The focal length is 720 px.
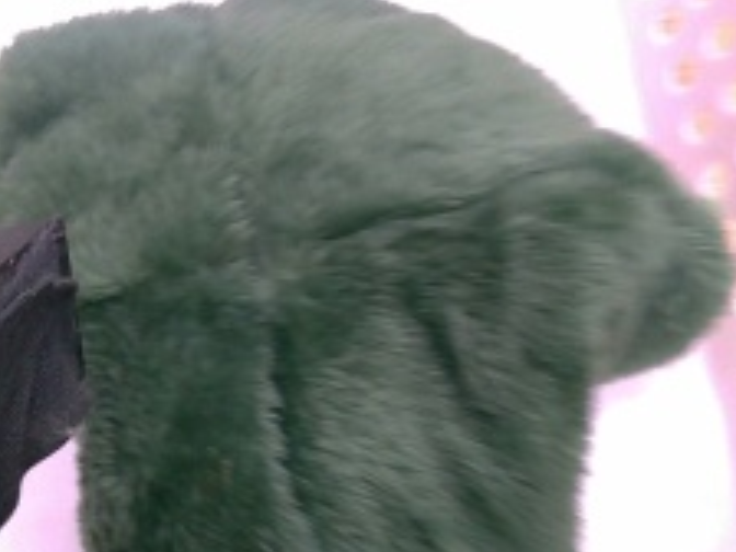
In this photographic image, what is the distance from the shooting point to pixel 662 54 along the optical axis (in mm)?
194

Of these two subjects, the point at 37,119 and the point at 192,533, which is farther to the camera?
the point at 37,119

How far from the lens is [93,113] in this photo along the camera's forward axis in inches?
4.95

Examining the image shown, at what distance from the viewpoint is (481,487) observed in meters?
0.109

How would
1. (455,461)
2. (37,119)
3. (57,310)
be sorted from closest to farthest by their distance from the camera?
(57,310)
(455,461)
(37,119)

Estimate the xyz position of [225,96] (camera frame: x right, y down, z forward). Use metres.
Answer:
(-0.025, -0.032, 0.124)

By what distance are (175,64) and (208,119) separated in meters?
0.014

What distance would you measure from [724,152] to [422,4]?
0.094m

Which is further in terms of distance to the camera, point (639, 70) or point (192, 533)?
point (639, 70)

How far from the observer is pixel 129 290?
4.05 inches

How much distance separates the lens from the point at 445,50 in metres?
0.135

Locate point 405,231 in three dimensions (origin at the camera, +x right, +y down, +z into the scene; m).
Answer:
(0.006, -0.007, 0.112)

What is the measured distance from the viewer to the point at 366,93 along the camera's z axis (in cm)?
12.5

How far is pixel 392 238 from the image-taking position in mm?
112

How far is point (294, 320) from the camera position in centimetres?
11.0

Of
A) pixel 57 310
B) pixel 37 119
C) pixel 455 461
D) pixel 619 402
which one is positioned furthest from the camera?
pixel 619 402

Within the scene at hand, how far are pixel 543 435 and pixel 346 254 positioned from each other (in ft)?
0.135

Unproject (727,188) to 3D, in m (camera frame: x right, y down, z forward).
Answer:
(0.087, -0.021, 0.174)

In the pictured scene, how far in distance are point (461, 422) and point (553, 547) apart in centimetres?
2.4

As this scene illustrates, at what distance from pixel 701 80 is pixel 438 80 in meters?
0.090

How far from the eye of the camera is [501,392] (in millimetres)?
111

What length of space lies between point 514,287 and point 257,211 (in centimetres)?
4.2

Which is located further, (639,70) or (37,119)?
(639,70)
